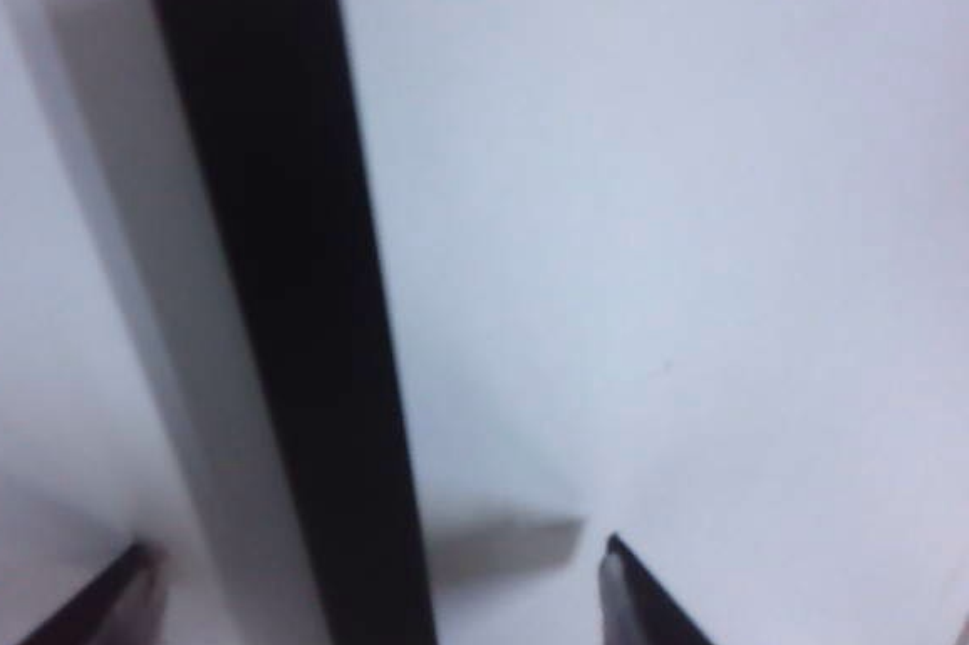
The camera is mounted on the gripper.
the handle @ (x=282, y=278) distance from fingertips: 4 cm.
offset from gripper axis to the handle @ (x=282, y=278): Left 1 cm; up 4 cm.
